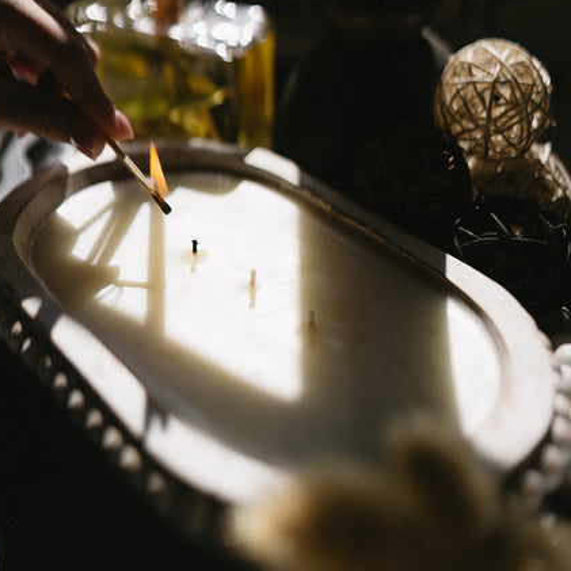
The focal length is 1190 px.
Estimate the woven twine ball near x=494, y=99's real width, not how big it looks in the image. In reality, the woven twine ball near x=494, y=99 is 2.1 in wide.
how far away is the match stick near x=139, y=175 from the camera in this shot From where the picture was taken, the match stick near x=139, y=175 is about 19.5 in away.
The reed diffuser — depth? Looking through the camera, the reed diffuser is about 25.6 in away.
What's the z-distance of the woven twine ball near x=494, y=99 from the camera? The depth of the woven twine ball near x=494, y=99 is 20.3 in.
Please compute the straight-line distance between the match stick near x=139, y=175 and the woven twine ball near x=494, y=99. A straight line from the match stick near x=139, y=175 to the woven twine ball near x=494, y=99 would be 6.2 in long.
